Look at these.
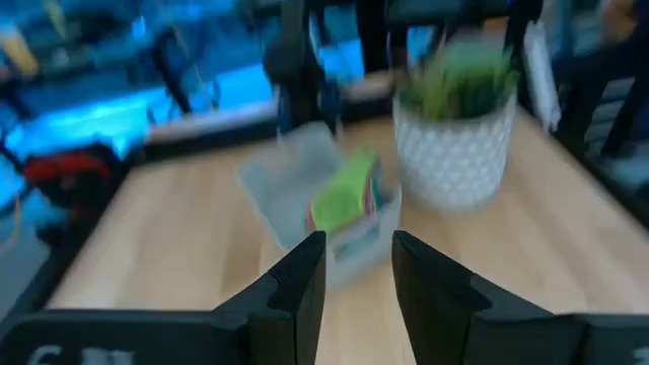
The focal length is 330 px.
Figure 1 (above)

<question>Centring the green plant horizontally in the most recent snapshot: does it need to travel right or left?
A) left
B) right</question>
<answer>A</answer>
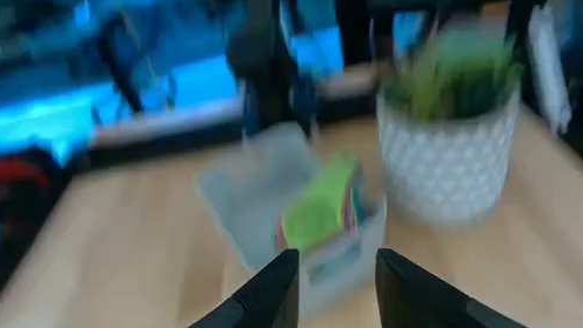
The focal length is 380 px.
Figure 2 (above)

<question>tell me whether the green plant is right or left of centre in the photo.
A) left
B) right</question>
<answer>B</answer>
